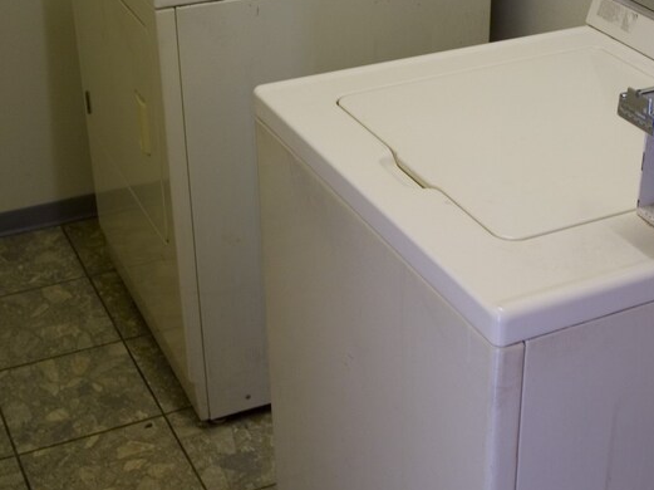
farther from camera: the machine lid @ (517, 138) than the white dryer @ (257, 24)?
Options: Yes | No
No
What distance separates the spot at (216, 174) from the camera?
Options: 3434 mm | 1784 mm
3434 mm
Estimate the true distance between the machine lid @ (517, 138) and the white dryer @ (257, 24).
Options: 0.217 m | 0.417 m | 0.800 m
0.800 m
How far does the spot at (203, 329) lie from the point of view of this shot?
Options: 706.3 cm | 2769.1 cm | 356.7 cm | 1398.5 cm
356.7 cm
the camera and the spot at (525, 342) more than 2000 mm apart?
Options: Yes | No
Yes
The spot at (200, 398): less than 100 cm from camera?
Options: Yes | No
No
